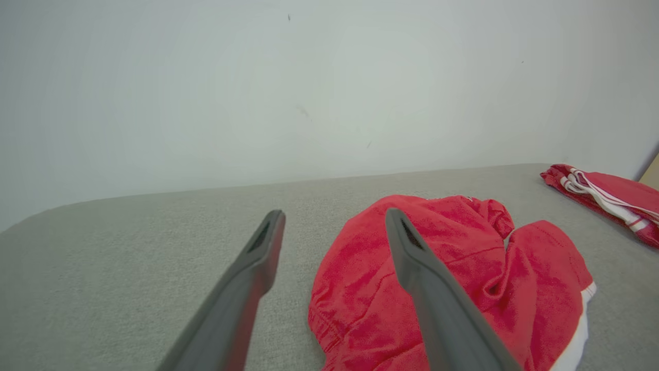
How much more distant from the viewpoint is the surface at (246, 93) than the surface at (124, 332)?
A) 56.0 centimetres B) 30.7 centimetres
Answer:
B
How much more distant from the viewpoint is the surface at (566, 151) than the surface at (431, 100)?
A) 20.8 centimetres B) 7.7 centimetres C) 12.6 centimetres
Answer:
A
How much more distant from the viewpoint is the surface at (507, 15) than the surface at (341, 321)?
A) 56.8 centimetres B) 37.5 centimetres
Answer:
B
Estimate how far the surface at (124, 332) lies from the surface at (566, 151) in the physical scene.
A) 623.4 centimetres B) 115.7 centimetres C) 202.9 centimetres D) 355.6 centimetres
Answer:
B
